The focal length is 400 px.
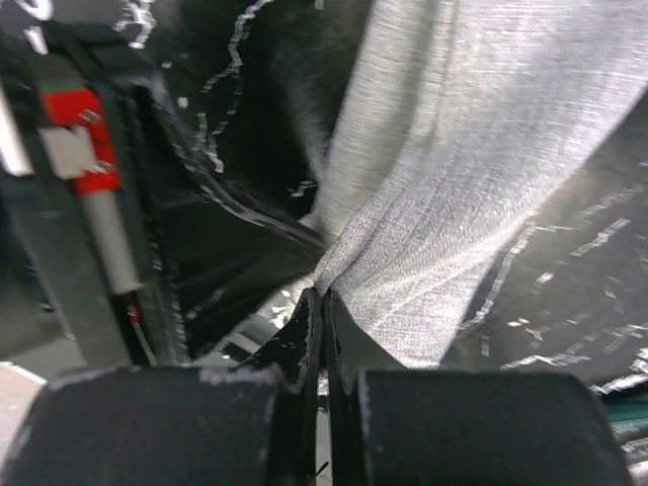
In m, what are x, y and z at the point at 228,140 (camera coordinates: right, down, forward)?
(-0.044, -0.047, 0.175)

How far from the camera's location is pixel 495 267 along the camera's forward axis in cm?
18.9

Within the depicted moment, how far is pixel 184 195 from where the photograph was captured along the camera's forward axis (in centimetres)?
11.2

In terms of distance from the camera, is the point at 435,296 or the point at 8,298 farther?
the point at 435,296

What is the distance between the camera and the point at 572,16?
0.130 metres

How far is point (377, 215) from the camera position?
0.152 meters

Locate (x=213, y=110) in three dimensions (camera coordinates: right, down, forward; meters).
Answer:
(-0.049, -0.058, 0.169)

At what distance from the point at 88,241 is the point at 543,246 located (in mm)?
178

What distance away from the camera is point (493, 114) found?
5.77 inches

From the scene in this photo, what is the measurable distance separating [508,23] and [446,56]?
0.022 meters

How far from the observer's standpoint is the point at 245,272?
150 millimetres

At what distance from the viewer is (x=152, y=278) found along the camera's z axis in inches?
3.97

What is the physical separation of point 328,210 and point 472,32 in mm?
87

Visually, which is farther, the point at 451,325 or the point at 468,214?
the point at 451,325

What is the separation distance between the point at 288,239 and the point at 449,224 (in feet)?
0.211

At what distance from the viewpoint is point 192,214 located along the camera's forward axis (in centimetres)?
11.8

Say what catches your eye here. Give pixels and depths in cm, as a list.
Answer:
- napkin (476, 162): 15.2 cm
